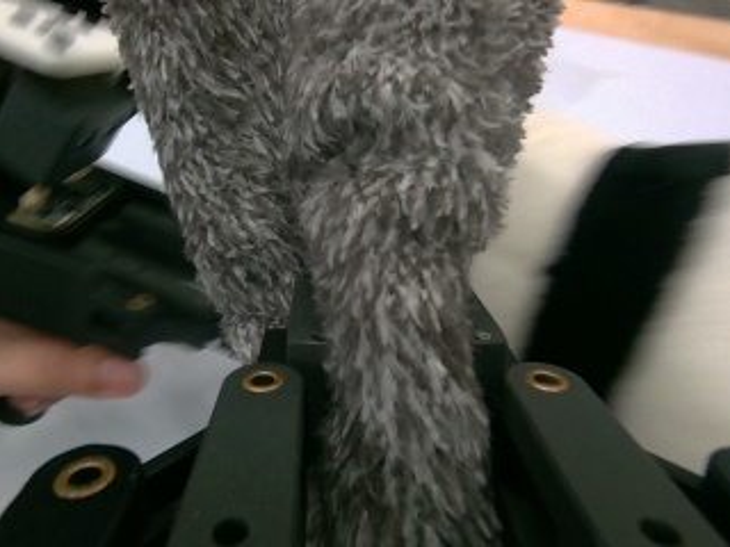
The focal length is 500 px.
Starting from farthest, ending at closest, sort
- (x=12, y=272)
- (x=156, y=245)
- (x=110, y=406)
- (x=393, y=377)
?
(x=110, y=406) → (x=156, y=245) → (x=12, y=272) → (x=393, y=377)

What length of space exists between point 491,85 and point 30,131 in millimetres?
132

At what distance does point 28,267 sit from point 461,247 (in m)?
0.13

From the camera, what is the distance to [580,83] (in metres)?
0.34

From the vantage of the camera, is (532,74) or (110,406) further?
(110,406)

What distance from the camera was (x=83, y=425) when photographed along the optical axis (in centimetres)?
28.1

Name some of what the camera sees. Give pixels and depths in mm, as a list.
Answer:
- grey furry cloth (354, 172): 76 mm

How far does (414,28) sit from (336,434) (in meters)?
0.06

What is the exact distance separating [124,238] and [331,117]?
0.413 ft

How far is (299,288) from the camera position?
97mm

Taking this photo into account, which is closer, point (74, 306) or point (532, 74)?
point (532, 74)

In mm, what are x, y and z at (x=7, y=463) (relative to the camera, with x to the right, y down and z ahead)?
(-211, 113, 279)

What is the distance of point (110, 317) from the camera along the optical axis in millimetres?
144

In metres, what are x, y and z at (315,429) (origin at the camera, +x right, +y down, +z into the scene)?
(-0.008, 0.024, 0.075)

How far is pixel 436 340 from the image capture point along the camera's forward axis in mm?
69

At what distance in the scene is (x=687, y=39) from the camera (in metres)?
0.37

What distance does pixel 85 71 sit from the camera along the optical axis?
138mm

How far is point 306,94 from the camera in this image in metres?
0.08
